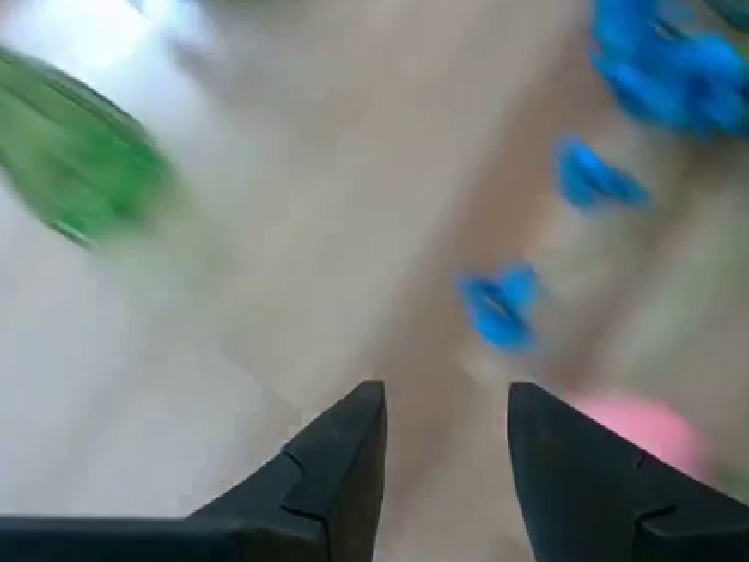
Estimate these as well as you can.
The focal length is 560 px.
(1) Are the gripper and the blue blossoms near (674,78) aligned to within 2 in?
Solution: no
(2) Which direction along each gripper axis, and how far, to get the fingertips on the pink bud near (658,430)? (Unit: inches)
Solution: right: 3.2 in / down: 2.0 in / forward: 3.0 in
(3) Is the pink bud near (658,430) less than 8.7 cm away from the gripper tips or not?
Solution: no
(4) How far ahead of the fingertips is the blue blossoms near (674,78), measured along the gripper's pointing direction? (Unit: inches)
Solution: 4.9 in
